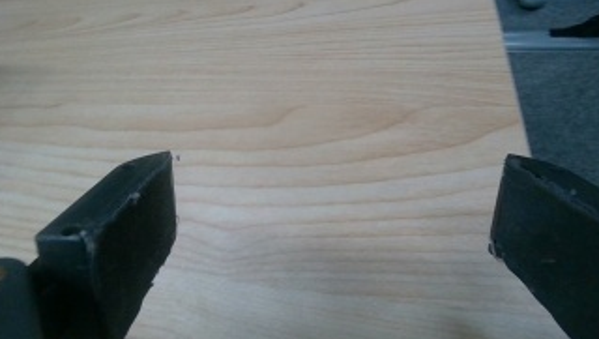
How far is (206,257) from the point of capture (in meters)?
0.142

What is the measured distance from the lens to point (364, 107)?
180mm

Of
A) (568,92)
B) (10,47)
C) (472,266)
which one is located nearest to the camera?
(472,266)

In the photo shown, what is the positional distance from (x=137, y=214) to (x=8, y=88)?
0.747ft

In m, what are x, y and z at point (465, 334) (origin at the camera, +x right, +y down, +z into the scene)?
(0.046, 0.045, 0.114)

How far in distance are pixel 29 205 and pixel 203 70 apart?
10.5 centimetres

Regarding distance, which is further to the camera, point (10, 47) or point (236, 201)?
point (10, 47)

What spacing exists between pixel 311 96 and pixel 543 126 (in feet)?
2.984

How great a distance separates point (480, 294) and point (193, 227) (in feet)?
0.322

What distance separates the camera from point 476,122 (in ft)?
0.540

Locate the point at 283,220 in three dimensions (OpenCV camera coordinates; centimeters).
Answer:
(-0.6, 1.8, 14.7)

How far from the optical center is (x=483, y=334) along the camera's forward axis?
0.113 meters

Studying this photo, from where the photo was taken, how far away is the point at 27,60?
26.0cm

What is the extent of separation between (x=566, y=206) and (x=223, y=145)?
134 millimetres

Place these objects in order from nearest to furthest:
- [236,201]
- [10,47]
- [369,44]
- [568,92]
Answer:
[236,201] < [369,44] < [10,47] < [568,92]

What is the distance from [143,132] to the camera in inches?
7.58

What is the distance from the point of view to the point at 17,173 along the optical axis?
18.7 cm

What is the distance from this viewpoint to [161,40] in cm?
25.0

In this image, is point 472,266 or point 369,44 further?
point 369,44

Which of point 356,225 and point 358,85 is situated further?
point 358,85

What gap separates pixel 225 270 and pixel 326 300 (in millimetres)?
36

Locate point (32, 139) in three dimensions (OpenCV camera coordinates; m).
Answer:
(-0.135, -0.015, 0.203)

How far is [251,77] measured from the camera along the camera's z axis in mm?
208
